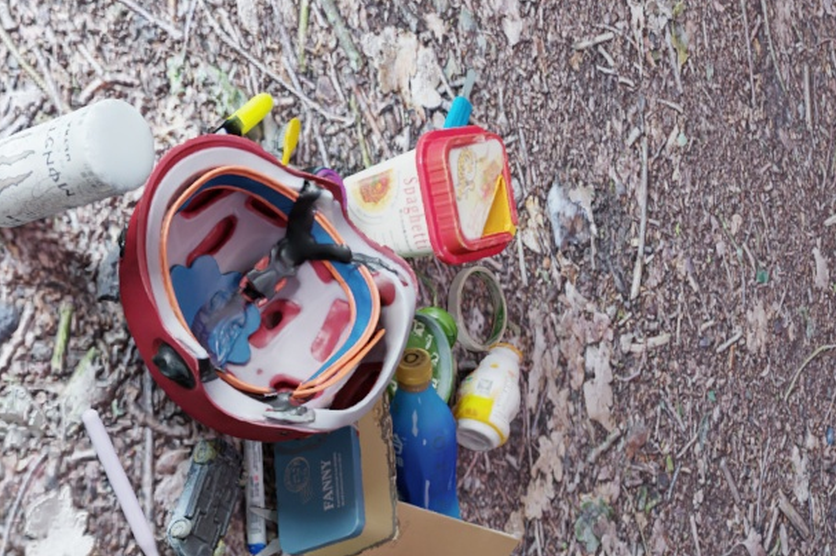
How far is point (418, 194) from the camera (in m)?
1.078
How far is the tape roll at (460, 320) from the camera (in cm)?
128.0
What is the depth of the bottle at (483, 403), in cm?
124.6
